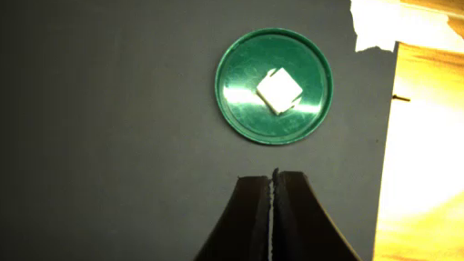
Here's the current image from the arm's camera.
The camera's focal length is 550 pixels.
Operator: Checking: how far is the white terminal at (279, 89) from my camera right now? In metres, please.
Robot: ~0.313 m.
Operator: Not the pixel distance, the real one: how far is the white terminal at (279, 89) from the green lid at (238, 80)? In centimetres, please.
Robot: ~2.4 cm.
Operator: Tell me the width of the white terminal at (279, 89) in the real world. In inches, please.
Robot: ~0.8 in.
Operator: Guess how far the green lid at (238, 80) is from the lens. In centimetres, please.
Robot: ~31.7 cm.
